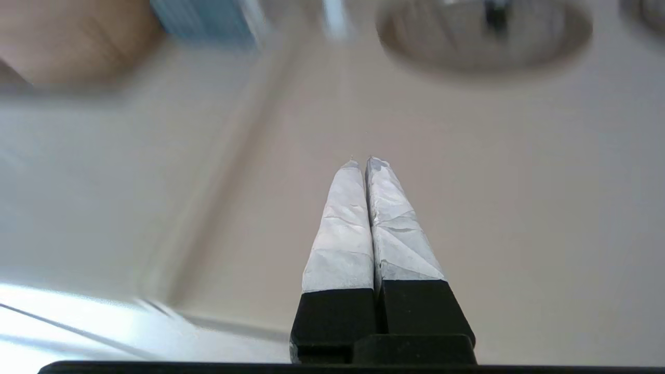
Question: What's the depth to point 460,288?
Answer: It's roughly 0.288 meters from the lens.

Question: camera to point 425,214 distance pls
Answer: It's roughly 0.334 meters from the lens.

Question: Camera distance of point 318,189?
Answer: I'd say 0.364 meters.

